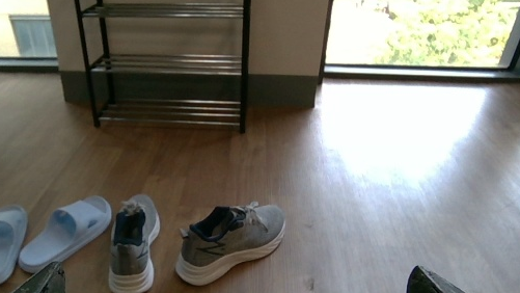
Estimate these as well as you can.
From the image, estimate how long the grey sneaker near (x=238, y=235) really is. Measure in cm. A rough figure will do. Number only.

25

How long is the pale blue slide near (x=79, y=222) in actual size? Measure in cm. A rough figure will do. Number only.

22

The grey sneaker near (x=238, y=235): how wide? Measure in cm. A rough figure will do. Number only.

11

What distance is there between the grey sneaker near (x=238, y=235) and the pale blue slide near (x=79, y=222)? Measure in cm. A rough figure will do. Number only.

33

